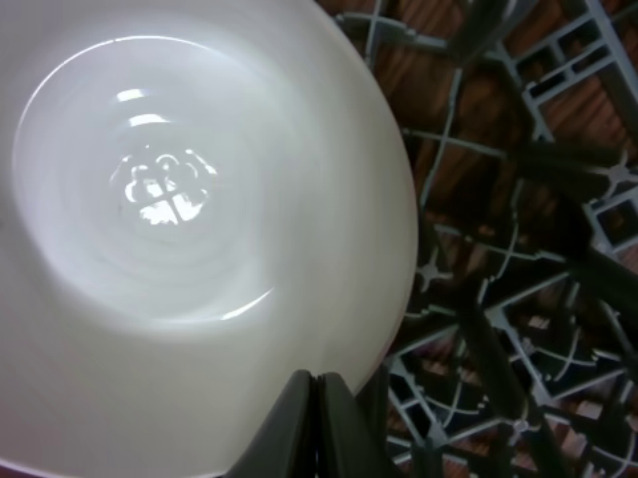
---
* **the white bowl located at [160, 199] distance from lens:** 17.4 cm
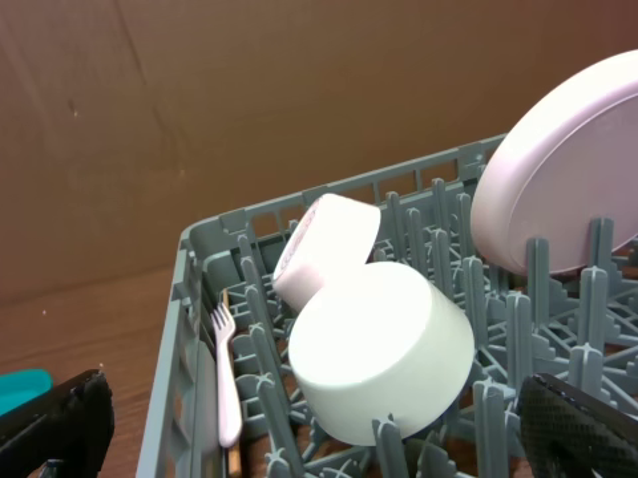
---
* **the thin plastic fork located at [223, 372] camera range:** 33.5 cm
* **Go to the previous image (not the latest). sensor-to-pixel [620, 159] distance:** 10.7 cm
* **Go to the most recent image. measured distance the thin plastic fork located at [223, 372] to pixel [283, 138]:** 34.3 cm
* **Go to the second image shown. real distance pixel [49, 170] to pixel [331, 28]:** 41.4 cm
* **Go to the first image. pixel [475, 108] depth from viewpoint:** 19.1 cm
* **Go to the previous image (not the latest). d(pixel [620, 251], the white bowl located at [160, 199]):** 20.0 cm
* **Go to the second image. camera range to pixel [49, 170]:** 57.0 cm
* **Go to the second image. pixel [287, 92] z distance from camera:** 55.5 cm
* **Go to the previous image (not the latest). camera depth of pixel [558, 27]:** 17.7 cm
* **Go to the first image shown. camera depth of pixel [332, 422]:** 6.9 cm
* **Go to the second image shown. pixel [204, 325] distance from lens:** 37.7 cm
